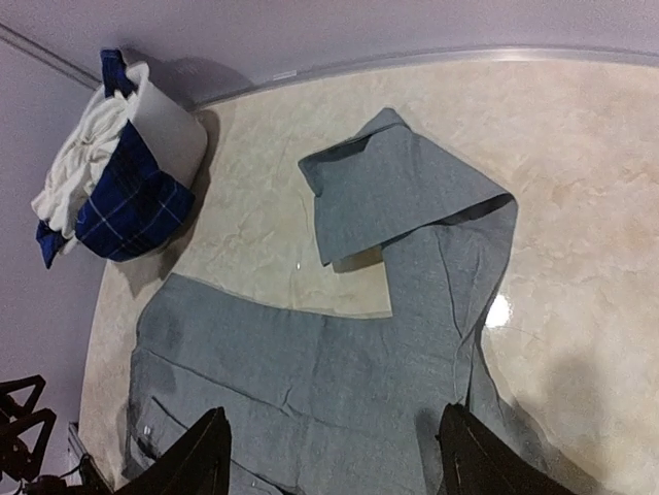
As far as I can tell, the strip at (391, 180) is 27 cm from the camera.
Between the surface at (297, 197) and the garment at (340, 361), the one that lies farther from the camera is the surface at (297, 197).
Looking through the camera, the surface at (476, 250) is about 24 cm away.
Seen from the camera, the surface at (327, 38) lies at a depth of 36 cm.
The surface at (439, 259) is at a depth of 24 cm.
The scene depth at the surface at (476, 145) is 28 cm.
